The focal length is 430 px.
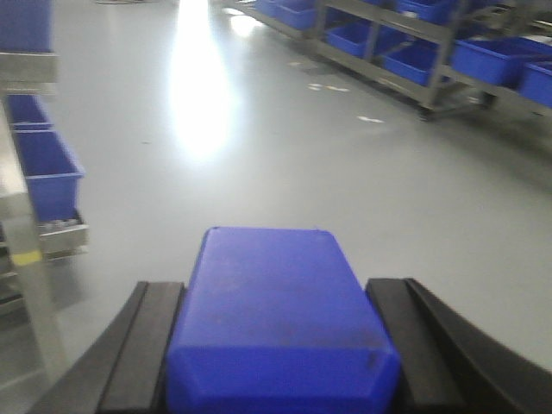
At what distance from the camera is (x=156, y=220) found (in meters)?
1.72

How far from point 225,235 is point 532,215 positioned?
7.301ft

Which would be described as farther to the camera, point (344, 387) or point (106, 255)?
point (106, 255)

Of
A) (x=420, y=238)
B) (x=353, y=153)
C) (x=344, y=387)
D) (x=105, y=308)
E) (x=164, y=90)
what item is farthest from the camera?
(x=164, y=90)

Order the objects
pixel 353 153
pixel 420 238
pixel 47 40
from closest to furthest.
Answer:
pixel 47 40 → pixel 420 238 → pixel 353 153

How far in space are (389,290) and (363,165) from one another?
2185 mm

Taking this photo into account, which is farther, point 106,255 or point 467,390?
point 106,255

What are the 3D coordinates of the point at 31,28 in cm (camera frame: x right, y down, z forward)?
(-42.9, -28.9, 75.8)

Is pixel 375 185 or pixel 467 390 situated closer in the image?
pixel 467 390

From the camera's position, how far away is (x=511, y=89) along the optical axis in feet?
7.66

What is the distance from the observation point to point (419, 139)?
2.56 metres

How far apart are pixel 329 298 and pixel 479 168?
2.49 m

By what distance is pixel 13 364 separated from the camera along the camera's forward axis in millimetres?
1135

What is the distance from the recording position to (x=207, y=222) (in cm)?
172.5

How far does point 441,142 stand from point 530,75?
22.22 inches

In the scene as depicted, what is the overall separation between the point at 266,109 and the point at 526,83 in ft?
4.73

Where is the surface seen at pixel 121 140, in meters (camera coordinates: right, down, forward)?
(-0.799, -0.273, 2.232)

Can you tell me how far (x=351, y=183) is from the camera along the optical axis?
208.2 cm

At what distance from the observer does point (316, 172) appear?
2130mm

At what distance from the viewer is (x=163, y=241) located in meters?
1.62

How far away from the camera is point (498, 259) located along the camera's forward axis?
5.597 ft

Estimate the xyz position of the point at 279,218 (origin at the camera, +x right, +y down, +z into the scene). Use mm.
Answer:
(23, 111, 1804)

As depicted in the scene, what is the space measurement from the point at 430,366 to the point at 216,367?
4.2 cm
